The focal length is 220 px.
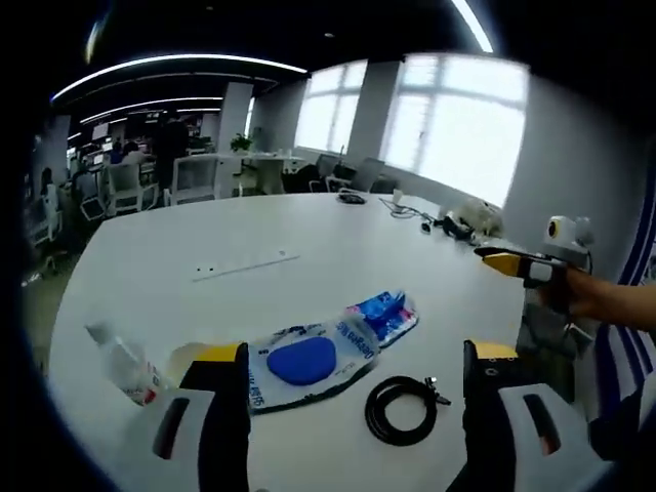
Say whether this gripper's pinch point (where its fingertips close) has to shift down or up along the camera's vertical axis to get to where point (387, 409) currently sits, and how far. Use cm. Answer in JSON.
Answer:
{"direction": "down", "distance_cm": 17.1}

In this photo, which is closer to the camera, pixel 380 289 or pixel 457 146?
pixel 380 289

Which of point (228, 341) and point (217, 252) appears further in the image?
point (217, 252)

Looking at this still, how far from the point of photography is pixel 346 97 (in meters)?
2.936

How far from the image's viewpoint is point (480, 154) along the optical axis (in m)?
1.813

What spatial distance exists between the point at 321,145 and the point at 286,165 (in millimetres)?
1123

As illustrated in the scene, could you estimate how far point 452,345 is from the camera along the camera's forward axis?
375 mm

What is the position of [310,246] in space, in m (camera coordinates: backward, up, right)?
(-0.637, 0.018, -0.116)

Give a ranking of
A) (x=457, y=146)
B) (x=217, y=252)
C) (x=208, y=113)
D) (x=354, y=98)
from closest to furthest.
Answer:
1. (x=217, y=252)
2. (x=457, y=146)
3. (x=354, y=98)
4. (x=208, y=113)

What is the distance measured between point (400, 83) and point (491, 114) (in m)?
1.311

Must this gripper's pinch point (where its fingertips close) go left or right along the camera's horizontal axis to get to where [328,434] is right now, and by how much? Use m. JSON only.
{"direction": "left", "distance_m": 0.024}

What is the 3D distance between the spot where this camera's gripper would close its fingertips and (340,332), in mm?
247

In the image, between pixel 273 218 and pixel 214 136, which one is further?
pixel 214 136

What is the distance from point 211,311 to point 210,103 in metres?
6.278

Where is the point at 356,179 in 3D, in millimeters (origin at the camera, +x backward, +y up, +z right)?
(-2308, 802, 76)

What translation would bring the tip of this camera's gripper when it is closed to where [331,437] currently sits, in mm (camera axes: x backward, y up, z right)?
(-73, -180, -20)

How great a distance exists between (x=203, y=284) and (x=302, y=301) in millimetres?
225

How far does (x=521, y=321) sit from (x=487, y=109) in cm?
227.1

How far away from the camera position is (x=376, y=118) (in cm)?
260.3

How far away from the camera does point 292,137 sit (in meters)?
4.126

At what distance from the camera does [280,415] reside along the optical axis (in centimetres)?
21.0

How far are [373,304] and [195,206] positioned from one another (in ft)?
2.749

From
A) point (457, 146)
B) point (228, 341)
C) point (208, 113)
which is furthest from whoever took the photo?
point (208, 113)

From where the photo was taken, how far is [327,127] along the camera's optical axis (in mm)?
3380

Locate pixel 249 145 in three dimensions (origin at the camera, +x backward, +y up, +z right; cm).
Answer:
(-296.2, 175.4, -162.8)

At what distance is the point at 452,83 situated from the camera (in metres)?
1.748

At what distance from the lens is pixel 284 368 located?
0.877ft
